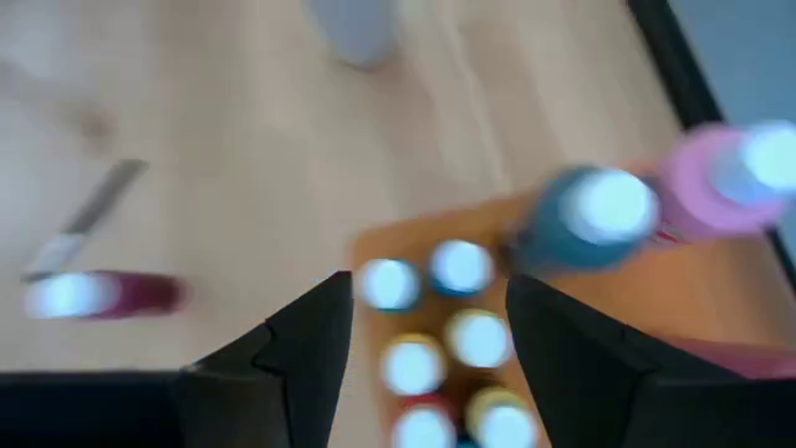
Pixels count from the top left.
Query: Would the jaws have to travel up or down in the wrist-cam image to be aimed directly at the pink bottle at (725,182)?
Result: Up.
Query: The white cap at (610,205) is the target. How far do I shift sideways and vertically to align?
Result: Right: 73 mm and up: 6 mm.
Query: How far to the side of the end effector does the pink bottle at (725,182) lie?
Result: Right: 129 mm.
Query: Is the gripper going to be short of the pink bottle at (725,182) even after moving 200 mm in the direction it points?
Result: No.
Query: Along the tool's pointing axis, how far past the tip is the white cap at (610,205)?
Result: ~53 mm.
